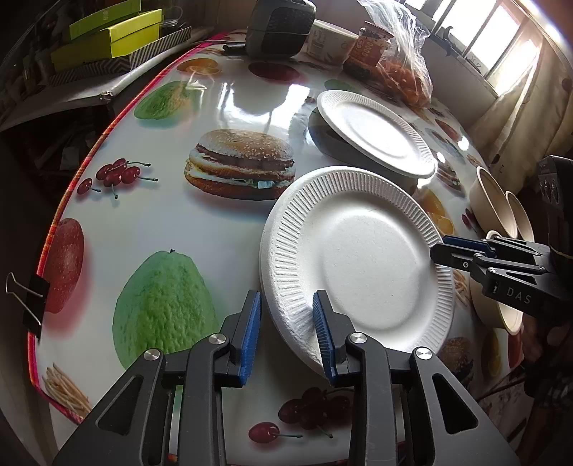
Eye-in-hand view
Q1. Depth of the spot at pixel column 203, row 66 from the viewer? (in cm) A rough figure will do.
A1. 24 cm

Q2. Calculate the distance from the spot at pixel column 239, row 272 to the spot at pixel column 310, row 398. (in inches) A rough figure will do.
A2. 4 in

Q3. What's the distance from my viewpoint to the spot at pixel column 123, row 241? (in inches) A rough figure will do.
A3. 5 in

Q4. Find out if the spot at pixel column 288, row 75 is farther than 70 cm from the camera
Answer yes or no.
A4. no

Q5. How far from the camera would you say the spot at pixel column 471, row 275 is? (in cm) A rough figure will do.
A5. 13 cm

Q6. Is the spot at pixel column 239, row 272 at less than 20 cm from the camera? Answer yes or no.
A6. yes

